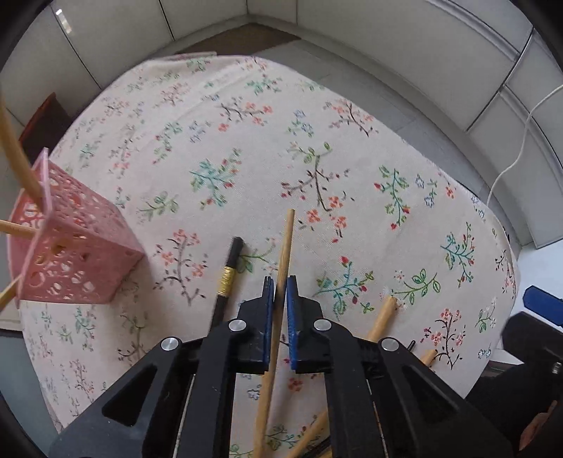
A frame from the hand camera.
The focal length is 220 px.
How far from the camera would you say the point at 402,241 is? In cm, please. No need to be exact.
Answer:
Depth: 15 cm.
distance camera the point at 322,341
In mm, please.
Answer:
The camera is 74 mm from the point at 322,341.
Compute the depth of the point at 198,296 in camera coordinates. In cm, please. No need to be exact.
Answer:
The camera is 14 cm from the point at 198,296.
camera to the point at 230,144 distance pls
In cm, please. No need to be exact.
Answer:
The depth is 18 cm.
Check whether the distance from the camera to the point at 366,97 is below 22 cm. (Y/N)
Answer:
N
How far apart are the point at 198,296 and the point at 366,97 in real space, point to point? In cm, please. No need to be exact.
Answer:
approx 68 cm
